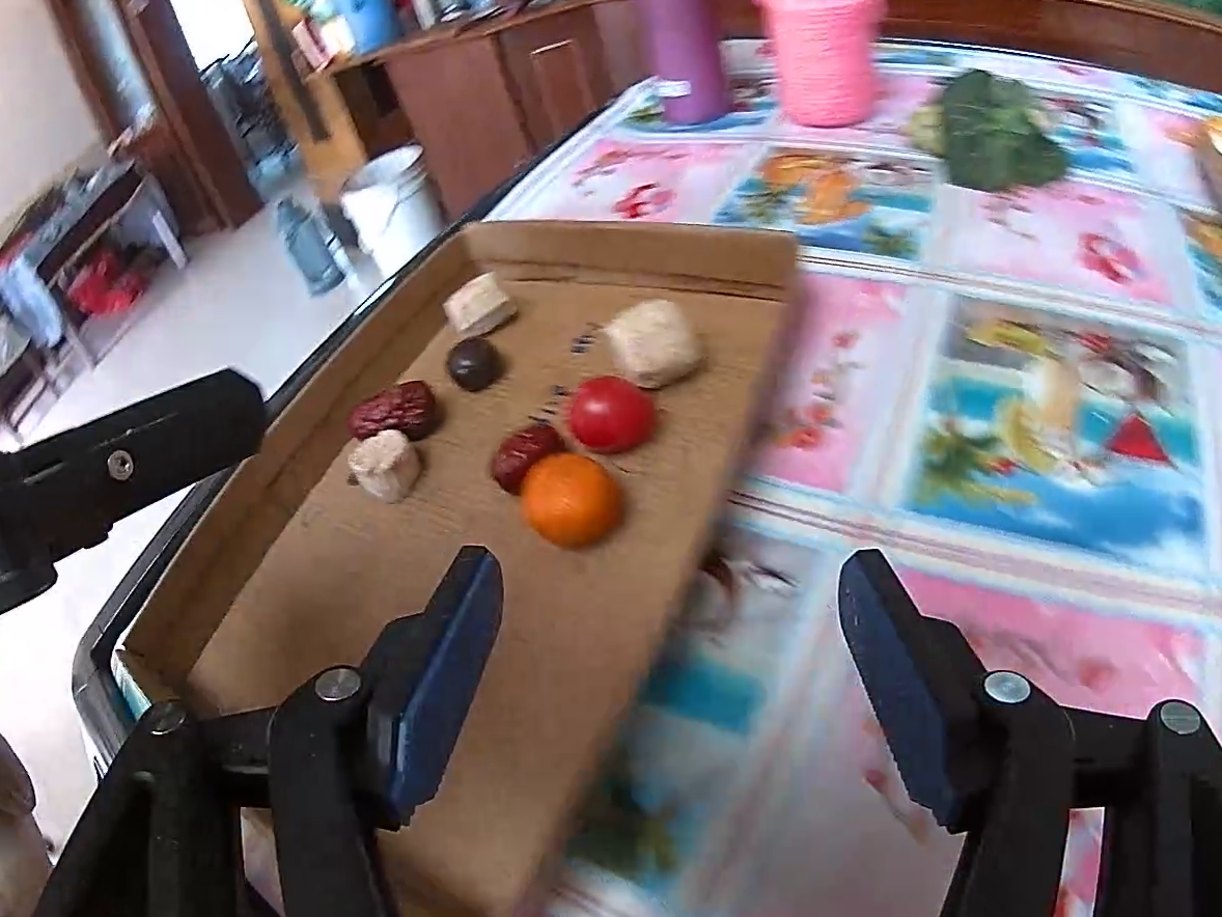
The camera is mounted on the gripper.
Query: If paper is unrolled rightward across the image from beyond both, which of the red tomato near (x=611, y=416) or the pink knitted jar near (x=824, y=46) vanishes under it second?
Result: The pink knitted jar
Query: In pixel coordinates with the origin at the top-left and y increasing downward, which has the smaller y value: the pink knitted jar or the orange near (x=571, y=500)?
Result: The pink knitted jar
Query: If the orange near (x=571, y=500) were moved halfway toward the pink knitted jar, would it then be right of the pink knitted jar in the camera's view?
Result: No
